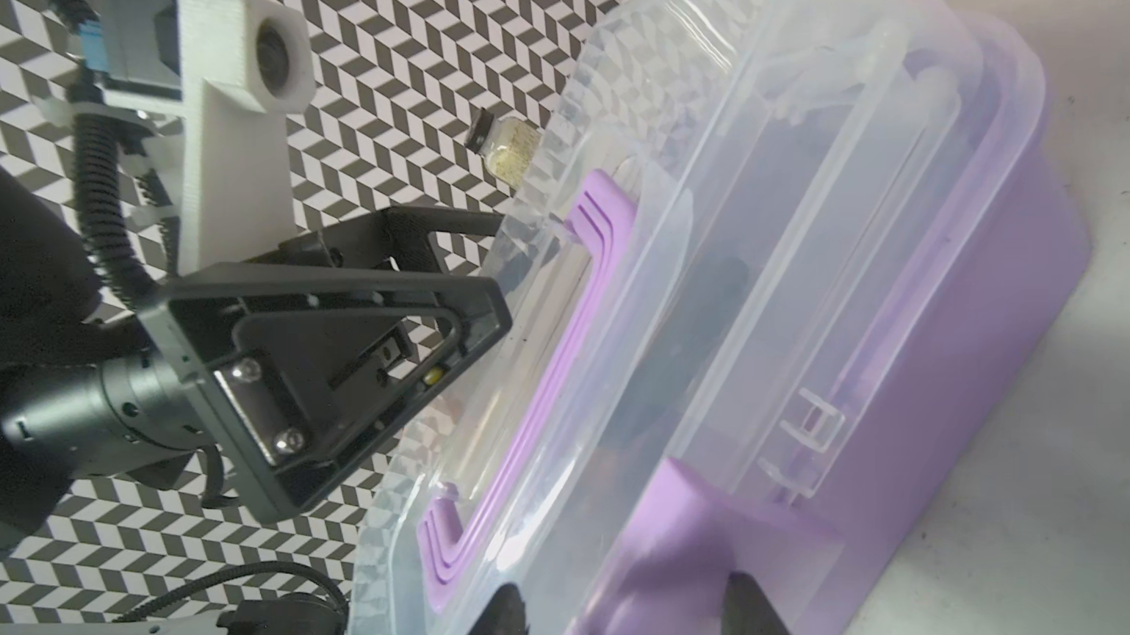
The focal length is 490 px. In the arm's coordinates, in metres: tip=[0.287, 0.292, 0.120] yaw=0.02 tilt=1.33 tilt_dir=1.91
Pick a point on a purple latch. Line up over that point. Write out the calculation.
Purple latch: at (662, 572)
Where the gripper would land: (597, 600)
Gap right in the picture: about 0.015 m
Gap up in the picture: about 0.003 m
Picture right, in the arm's axes = (cos(yaw), sin(yaw)) = (cos(0.02), sin(0.02)) = (1.000, 0.020)
Picture up, in the arm's axes = (-sin(yaw), cos(yaw)) = (-0.020, 1.000)
Move = gap right * picture right + gap up * picture up = 0.015 * (1.000, 0.020) + 0.003 * (-0.020, 1.000) = (0.015, 0.003) m
Goal = tip + move = (0.287, 0.292) + (0.015, 0.003) = (0.302, 0.295) m
Length of the move = sqrt(0.015^2 + 0.003^2) = 0.015 m
Lined up already (within 0.02 m)? 0.015 < 0.02, so yes
